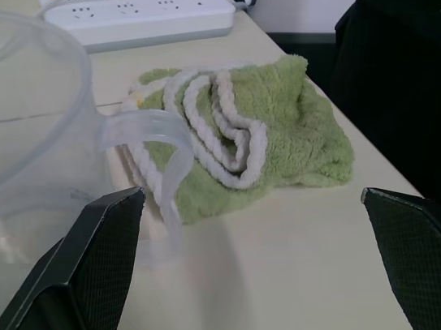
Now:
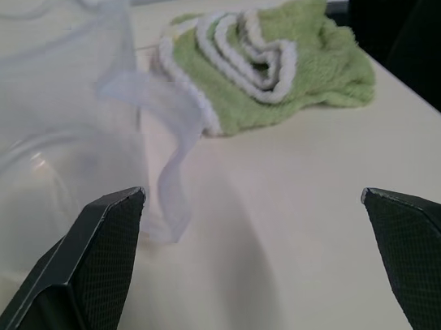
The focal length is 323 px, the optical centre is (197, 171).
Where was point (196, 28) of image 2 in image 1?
[164, 91]
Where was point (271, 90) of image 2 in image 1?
[239, 175]
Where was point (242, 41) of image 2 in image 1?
[213, 107]
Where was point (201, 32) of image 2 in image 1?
[169, 97]
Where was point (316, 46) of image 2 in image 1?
[292, 117]
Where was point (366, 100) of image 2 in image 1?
[344, 180]
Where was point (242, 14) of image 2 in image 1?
[215, 75]
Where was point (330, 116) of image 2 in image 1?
[303, 199]
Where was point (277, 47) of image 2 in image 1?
[247, 127]
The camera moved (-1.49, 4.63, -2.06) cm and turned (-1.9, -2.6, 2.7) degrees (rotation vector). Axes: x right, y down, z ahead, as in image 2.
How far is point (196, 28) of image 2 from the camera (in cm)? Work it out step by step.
Match in image 1: (164, 91)
Lens distortion: small
With the camera's turn undone = (164, 91) rotated by (1.9, 2.6, -2.7) degrees = (175, 81)
Shift in y = 81 - 28 = 53 px
Pixels from centre = 81 - 171 = -90 px
Depth = (focal length * move down - pixels from centre * move ahead) / shift = (323 * 4.63 - (-90) * (-2.06)) / 53 = (1495.49 - 185.4) / 53 = 1310.09 / 53 = 24.7 cm
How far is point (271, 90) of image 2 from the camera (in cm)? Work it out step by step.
Match in image 1: (239, 175)
Lens distortion: small
With the camera's turn undone = (239, 175) rotated by (1.9, 2.6, -2.7) degrees = (254, 162)
Shift in y = 162 - 90 = 72 px
Pixels from centre = 162 - 171 = -9 px
Depth = (focal length * move down - pixels from centre * move ahead) / shift = (323 * 4.63 - (-9) * (-2.06)) / 72 = (1495.49 - 18.54) / 72 = 1476.95 / 72 = 20.5 cm
